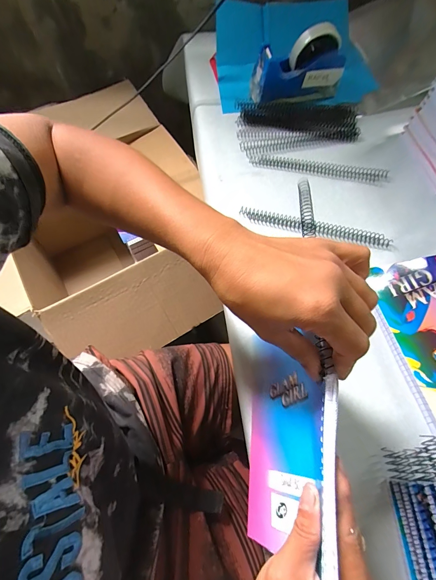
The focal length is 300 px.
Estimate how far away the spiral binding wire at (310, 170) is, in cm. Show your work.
Edges: (249, 160), (388, 178)
True size ≈ 23.4 cm
Size in pixels = √((388 − 249)² + (178 − 160)²) = 140 px
Distance = focal length × true size / size in pixels = 300 × 23.4 / 140 = 50.1 cm
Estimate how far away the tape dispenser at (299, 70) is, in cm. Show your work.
Edges: (255, 64), (345, 63)
True size ≈ 16.1 cm
Size in pixels = √((345 − 255)² + (64 − 63)²) = 90 px
Distance = focal length × true size / size in pixels = 300 × 16.1 / 90 = 53.7 cm
